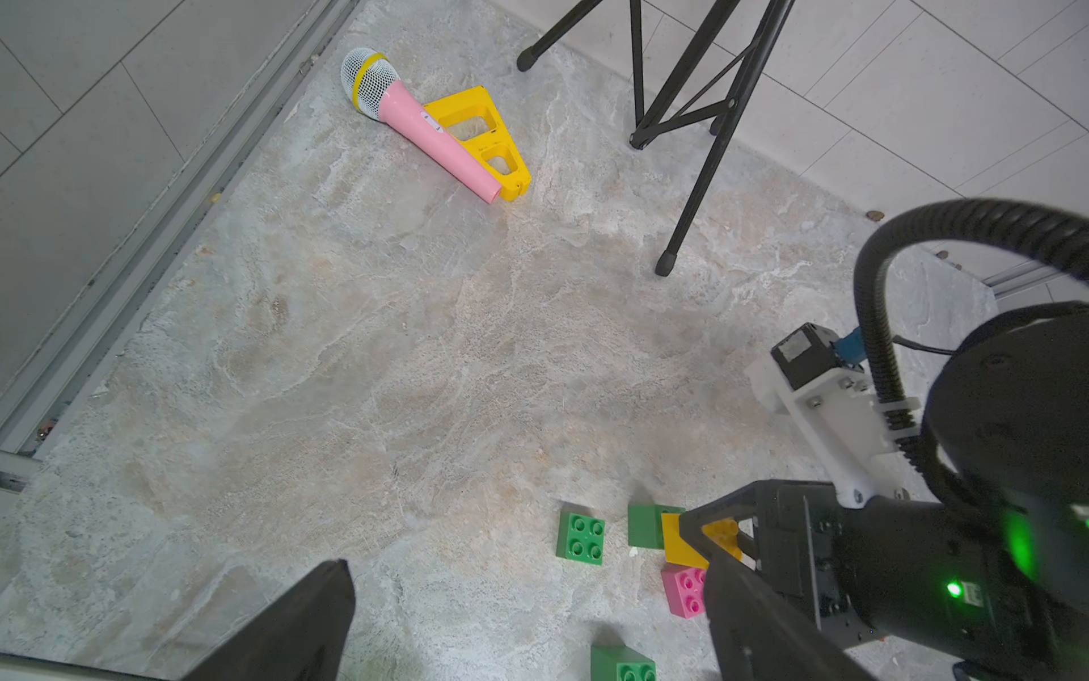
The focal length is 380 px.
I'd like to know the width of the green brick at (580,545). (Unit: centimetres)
about 3.6 centimetres
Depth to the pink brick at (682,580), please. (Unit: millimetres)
about 308 millimetres
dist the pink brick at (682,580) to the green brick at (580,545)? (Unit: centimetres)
about 9.3 centimetres
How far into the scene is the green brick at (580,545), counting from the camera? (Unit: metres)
about 0.294 metres
